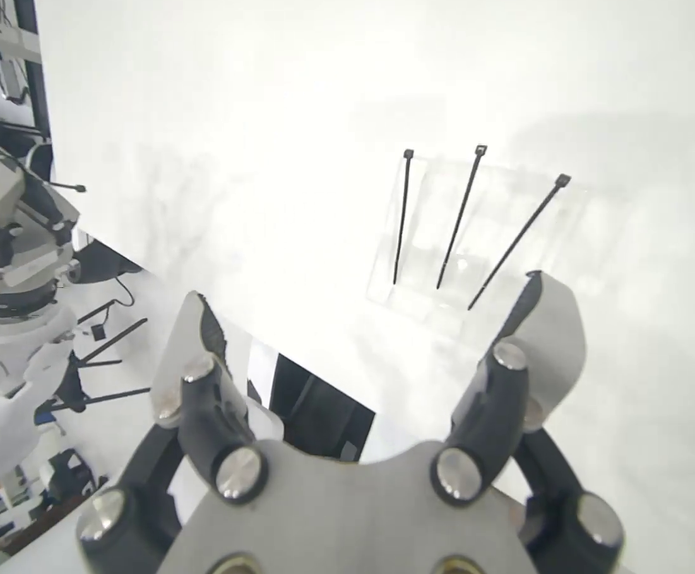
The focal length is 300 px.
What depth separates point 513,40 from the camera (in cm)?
14.9

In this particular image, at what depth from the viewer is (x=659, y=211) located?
13.5 cm

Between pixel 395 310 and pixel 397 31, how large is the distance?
0.191m

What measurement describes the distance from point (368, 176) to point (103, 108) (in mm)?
418

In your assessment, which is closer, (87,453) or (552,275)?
(552,275)

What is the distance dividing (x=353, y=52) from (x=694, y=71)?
186 millimetres

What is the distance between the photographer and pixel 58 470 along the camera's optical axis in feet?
11.515

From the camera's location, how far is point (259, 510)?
0.055 meters

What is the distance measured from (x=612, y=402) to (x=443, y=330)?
0.103m

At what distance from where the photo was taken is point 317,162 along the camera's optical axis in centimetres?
23.2

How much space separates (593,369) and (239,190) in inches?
12.38

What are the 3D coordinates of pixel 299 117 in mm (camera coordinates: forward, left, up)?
(232, 37, 140)

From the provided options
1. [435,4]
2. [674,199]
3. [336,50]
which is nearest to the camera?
[674,199]

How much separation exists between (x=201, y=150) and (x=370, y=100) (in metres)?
0.199

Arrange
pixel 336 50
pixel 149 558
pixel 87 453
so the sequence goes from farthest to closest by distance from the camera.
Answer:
pixel 87 453 → pixel 336 50 → pixel 149 558

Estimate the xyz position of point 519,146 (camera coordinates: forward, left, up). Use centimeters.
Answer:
(15.9, -10.1, 8.2)

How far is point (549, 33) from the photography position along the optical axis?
14.1 cm

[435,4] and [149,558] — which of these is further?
[435,4]

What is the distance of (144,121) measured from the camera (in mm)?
345

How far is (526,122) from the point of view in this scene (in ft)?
0.509

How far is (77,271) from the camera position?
1446 mm

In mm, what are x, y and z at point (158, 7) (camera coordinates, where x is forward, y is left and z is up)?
(291, 195, 291)
